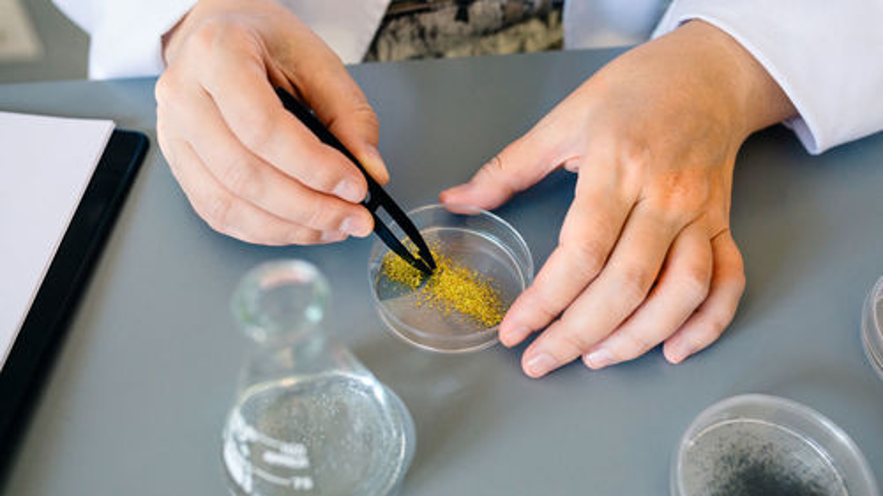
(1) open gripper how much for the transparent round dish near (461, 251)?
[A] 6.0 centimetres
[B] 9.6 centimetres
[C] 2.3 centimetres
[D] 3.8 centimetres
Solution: [A]
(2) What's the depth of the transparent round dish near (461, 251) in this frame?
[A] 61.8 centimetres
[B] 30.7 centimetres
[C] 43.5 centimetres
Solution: [B]
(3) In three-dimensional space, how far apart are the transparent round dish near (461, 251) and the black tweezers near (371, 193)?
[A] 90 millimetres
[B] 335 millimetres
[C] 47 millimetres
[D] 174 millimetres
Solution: [C]
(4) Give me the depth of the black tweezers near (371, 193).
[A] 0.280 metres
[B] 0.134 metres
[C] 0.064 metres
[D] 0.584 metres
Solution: [A]
